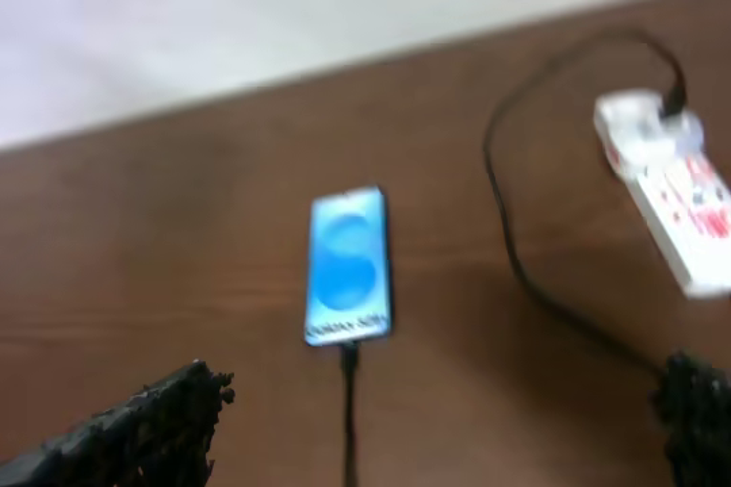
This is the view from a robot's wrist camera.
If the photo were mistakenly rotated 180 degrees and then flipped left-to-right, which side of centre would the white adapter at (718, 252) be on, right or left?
Right
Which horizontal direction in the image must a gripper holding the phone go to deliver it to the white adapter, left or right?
Right
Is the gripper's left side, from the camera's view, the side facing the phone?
Yes
